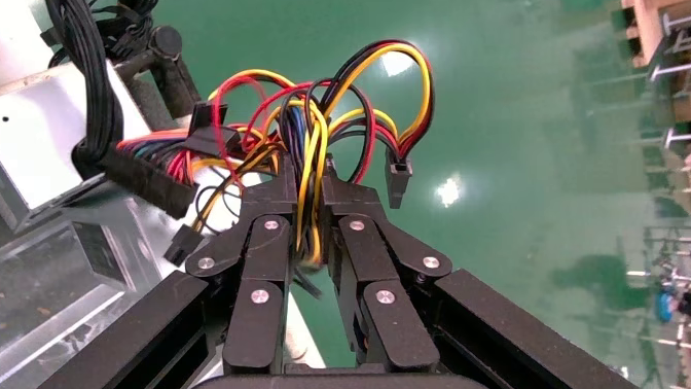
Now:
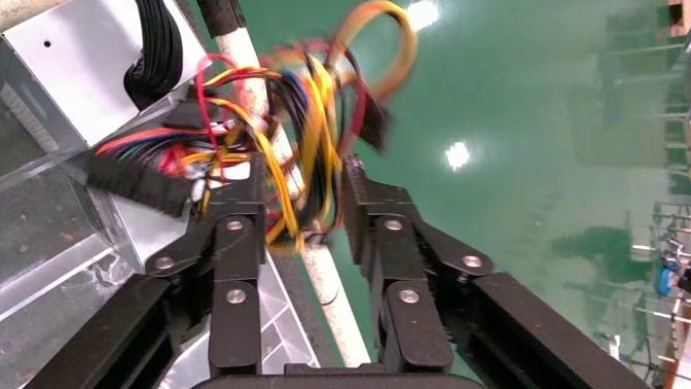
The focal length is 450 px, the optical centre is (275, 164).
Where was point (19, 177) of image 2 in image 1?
out of view
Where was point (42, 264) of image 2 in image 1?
[20, 340]
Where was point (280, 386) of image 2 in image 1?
on the gripper
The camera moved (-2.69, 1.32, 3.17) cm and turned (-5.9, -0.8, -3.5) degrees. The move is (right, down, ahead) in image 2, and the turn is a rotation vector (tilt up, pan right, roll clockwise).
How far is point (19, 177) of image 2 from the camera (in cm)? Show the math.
Same point in image 1: out of view, so can't triangulate
Depth ≈ 28.8 cm
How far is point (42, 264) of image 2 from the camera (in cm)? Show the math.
Same point in image 1: (20, 340)
Lens distortion: small
Without the rotation = (20, 340) rotated by (5.9, 0.8, 3.5) degrees = (28, 273)
Parallax in x = 28 - 42 = -14 px
Pixels from centre = 28 - 275 = -247 px
Depth = (focal length · move right - pixels from centre · move ahead) / parallax = (450 · (-2.69) - (-247) · 3.17) / (-14) = (-1210.5 - (-782.99)) / (-14) = -427.51 / (-14) = 30.5 cm
